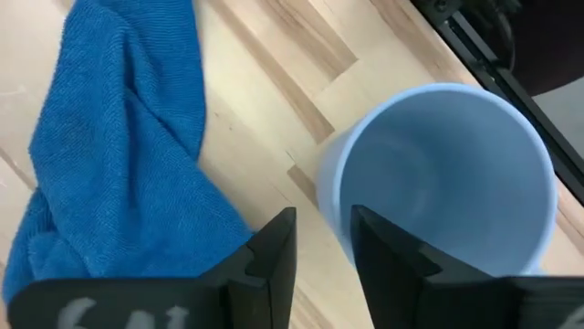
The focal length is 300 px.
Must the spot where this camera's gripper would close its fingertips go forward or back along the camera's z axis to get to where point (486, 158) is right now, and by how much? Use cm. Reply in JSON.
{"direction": "forward", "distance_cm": 1.9}

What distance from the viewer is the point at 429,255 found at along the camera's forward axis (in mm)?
67

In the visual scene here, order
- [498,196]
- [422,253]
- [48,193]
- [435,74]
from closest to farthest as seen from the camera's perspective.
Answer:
1. [422,253]
2. [498,196]
3. [48,193]
4. [435,74]

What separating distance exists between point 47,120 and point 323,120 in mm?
169

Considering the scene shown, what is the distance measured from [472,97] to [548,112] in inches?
5.39

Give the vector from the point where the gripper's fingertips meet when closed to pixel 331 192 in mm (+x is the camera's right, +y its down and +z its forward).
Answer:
(3, -10, -3)

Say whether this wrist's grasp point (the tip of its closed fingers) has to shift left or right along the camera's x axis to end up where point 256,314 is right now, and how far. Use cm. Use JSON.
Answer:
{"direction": "left", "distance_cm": 1.6}

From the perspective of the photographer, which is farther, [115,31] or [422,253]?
[115,31]

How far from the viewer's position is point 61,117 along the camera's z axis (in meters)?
0.176

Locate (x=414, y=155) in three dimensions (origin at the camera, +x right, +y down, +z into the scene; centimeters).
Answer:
(7.1, -0.7, 17.4)

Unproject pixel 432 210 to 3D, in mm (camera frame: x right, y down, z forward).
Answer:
(79, 25, 169)

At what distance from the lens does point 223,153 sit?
195 millimetres

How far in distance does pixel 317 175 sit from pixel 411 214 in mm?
63

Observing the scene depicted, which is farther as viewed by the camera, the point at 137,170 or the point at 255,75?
the point at 255,75

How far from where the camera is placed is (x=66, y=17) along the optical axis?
0.193 metres

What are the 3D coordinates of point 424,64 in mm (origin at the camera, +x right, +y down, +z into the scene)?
(88, -69, 198)

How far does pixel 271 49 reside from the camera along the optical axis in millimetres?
196

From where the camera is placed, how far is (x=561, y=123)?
0.196 meters

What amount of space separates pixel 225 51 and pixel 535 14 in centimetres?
20.6

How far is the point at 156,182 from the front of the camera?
175 mm

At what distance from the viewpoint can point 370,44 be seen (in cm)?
19.7

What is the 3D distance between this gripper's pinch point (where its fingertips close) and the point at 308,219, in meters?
0.088

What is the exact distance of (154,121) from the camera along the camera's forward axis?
0.591ft

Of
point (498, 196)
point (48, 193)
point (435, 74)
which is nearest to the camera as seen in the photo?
point (498, 196)

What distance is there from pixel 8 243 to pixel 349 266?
225 millimetres

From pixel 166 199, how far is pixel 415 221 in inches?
5.88

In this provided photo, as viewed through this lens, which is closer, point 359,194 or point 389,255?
point 389,255
